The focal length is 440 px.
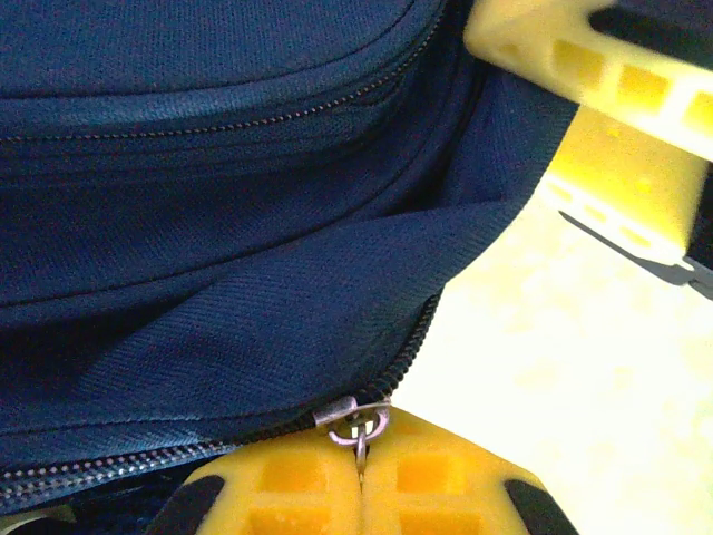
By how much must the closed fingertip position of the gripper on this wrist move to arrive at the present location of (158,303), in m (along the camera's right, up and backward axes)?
(-0.045, 0.022, -0.001)

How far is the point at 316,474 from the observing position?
2.69 inches

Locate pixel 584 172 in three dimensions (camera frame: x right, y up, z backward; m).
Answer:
(0.059, 0.024, -0.112)

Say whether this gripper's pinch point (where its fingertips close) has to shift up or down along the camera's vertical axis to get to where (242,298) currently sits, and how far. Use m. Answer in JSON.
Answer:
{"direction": "up", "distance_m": 0.024}

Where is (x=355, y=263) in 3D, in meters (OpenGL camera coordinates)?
(0.000, 0.001, -0.085)

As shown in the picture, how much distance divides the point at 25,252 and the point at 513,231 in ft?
0.52

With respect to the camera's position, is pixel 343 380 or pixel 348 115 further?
pixel 348 115

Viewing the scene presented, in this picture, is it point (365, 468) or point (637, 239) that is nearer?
point (365, 468)

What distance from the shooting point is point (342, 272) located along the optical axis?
0.08 m

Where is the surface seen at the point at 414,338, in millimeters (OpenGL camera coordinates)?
(12, -15, -93)

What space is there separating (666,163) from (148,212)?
124 mm

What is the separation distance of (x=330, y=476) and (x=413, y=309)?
36mm

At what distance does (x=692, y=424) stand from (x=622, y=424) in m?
0.04

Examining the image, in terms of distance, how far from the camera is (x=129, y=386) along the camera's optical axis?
0.09 m

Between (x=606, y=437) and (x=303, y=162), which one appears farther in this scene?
(x=606, y=437)

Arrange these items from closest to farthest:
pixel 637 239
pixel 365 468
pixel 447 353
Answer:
pixel 365 468
pixel 637 239
pixel 447 353

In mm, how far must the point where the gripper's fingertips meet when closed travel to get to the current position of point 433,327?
78

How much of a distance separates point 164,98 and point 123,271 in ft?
0.12

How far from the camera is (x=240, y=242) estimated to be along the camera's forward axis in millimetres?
101

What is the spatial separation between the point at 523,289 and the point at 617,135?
0.08 metres

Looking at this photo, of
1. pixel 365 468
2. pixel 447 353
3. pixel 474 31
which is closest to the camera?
pixel 365 468

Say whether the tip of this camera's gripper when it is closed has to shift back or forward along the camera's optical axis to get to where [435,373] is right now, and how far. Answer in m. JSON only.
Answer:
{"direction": "forward", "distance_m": 0.073}

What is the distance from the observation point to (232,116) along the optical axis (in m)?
0.09

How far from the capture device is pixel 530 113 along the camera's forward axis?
91 millimetres

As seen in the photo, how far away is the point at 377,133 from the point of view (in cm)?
11.2

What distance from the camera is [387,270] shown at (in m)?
0.08

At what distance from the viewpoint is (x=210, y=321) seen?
87 millimetres
